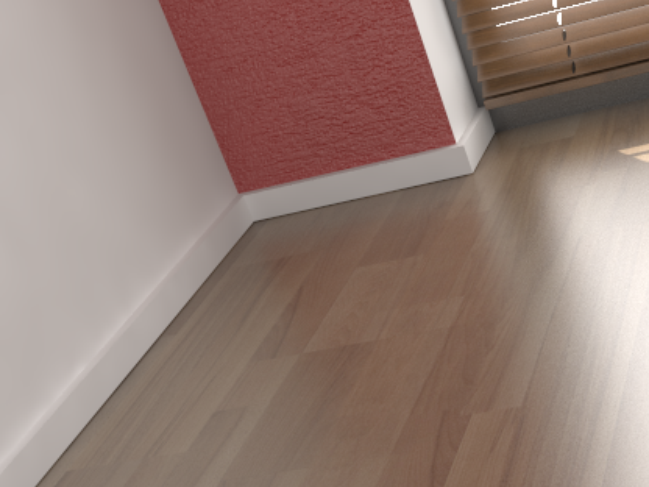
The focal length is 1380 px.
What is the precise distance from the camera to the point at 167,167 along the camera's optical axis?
2.75 metres

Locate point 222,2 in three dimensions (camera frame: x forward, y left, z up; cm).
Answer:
(282, 20, 47)

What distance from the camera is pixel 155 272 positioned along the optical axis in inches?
104

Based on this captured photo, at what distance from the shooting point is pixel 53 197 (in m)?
2.40

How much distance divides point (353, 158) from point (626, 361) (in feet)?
3.71

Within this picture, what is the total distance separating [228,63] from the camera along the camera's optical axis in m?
2.87

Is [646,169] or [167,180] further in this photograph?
[167,180]

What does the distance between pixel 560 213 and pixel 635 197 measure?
0.14m

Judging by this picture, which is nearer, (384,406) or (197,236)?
(384,406)

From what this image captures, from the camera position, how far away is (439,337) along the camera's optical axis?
214 cm

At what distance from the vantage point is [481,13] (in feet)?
9.39

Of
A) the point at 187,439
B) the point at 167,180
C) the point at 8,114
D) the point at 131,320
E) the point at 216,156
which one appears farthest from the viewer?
the point at 216,156

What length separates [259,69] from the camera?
2855mm

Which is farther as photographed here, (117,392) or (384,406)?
(117,392)

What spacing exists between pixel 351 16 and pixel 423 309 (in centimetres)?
74

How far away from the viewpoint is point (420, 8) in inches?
108

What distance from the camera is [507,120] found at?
2.96m

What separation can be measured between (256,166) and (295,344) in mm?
726

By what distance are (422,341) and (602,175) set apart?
59 cm

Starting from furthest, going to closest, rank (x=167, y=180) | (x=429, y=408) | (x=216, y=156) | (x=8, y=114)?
(x=216, y=156), (x=167, y=180), (x=8, y=114), (x=429, y=408)

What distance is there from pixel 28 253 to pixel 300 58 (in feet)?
2.53

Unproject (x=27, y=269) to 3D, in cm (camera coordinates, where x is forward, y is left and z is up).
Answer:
(229, 47, -4)

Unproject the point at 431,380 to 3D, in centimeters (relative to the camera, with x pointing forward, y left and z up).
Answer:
(201, -16, -20)
